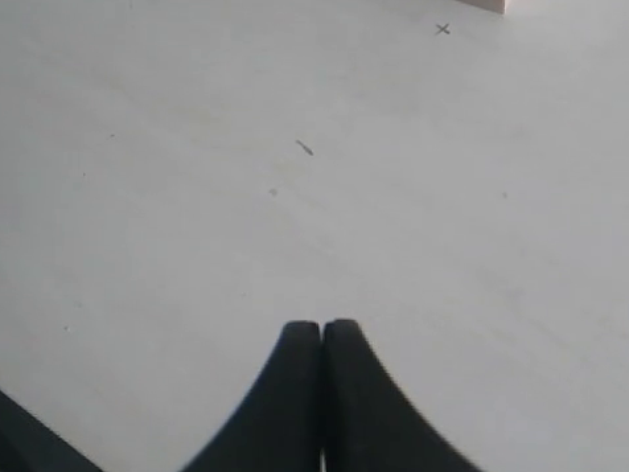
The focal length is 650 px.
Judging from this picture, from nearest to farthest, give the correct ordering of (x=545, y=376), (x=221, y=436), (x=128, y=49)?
1. (x=221, y=436)
2. (x=545, y=376)
3. (x=128, y=49)

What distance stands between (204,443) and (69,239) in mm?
153

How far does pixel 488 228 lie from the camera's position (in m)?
0.348

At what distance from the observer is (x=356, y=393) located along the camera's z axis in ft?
0.298

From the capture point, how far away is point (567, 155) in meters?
0.344

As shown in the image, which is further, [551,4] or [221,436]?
[551,4]

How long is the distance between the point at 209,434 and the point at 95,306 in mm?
105

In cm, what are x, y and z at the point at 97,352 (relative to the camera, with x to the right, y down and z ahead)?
(-13.0, 6.9, 39.7)

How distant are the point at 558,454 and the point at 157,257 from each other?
24.2 centimetres

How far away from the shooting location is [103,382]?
39.3cm

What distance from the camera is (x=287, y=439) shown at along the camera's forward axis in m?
0.079

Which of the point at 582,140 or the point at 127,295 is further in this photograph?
the point at 127,295

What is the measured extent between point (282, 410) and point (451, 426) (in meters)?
0.272

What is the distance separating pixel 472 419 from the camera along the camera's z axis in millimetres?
336

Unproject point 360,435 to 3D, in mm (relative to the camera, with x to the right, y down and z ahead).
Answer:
(5, 24, 81)

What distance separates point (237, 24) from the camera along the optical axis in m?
0.410

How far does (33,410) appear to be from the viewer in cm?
40.3

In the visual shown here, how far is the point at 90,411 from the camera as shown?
0.392m

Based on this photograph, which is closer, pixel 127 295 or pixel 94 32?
pixel 127 295

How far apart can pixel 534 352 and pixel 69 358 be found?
0.267 meters

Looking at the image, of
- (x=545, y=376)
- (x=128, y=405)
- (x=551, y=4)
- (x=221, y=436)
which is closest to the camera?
(x=221, y=436)

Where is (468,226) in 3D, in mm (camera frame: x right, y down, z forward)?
(83, -5, 351)

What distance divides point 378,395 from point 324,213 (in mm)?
286
